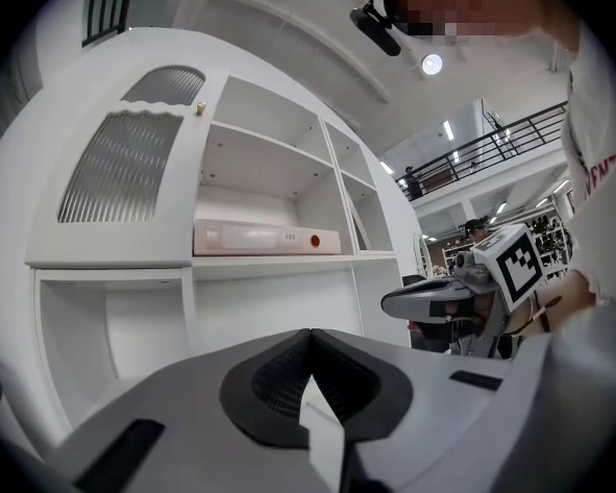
Along the camera's viewing axis, the point at 355,307 is 0.725 meters out.
Between the point at 355,307 and the box @ 262,239, the distance is 0.642 meters.
The distance from the point at 423,148 to the point at 423,179 is 1.956 meters.
Of the box @ 262,239 and the point at 280,152, the lower depth value goes to the box @ 262,239.
